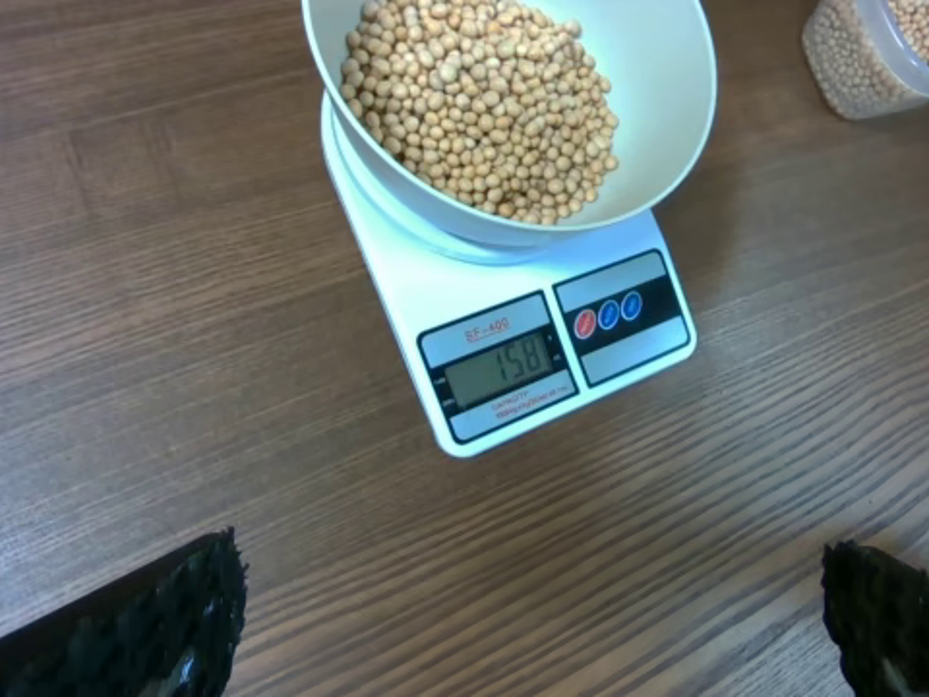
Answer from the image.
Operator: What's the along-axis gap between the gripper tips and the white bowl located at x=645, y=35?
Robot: 26.1 cm.
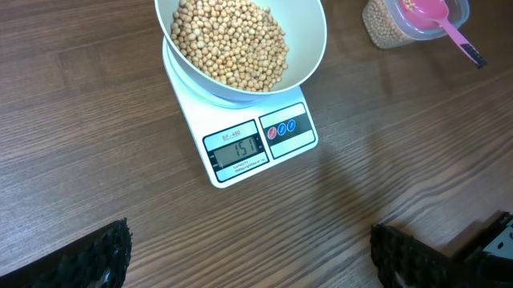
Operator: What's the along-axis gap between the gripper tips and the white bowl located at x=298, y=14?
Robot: 26.0 cm.
